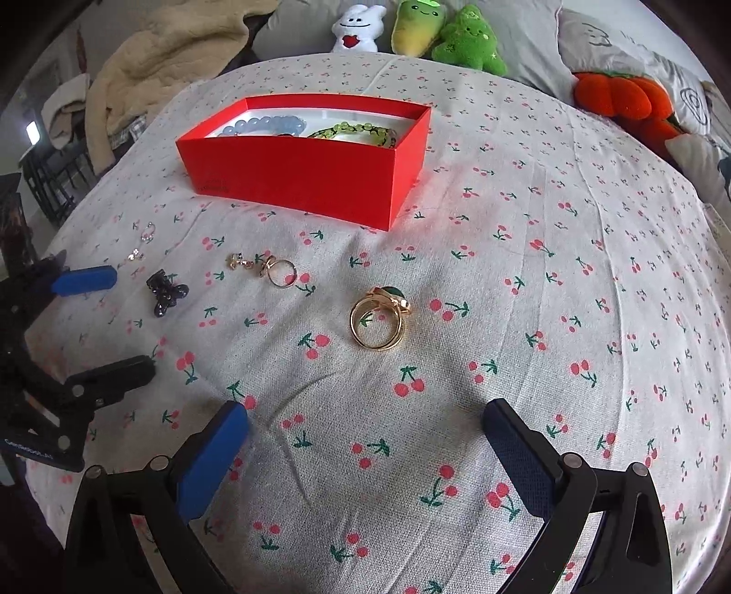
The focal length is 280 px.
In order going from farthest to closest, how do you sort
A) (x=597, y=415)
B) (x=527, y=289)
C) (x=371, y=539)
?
(x=527, y=289) → (x=597, y=415) → (x=371, y=539)

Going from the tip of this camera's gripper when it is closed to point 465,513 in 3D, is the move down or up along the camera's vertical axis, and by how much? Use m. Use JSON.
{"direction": "down", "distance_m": 0.034}

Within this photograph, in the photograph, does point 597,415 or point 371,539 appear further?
point 597,415

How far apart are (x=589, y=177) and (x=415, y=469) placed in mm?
347

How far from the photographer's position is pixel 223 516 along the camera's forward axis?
0.262ft

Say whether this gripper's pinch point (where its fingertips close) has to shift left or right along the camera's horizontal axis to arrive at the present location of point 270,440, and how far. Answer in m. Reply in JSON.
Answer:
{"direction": "left", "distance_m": 0.039}

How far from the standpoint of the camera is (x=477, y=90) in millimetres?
272

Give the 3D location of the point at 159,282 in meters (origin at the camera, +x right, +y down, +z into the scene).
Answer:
(-0.125, -0.023, 0.135)

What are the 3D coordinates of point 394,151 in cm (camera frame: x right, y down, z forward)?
(1.4, -8.2, 11.9)

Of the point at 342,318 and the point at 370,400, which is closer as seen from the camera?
the point at 370,400

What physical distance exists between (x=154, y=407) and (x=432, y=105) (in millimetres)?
394

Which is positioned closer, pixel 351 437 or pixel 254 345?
pixel 351 437

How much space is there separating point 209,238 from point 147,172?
216 millimetres

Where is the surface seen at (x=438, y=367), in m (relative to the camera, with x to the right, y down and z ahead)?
(0.031, 0.020, 0.118)

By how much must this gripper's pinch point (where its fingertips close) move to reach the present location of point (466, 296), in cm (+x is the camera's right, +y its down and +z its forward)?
(4.8, -4.9, 0.5)

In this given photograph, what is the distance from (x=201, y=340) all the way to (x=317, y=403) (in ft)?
0.232

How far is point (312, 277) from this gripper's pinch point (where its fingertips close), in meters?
0.069

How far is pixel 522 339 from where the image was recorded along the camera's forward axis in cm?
12.1

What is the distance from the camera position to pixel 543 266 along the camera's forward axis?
14.4cm

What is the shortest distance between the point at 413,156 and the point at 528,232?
0.301ft

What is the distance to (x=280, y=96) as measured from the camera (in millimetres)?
182

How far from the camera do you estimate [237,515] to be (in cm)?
8.1

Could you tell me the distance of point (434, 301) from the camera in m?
0.134

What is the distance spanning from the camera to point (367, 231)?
0.161m

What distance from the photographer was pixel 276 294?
0.141 metres

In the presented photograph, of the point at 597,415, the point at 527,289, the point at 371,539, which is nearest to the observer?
the point at 371,539

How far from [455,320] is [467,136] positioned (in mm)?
203
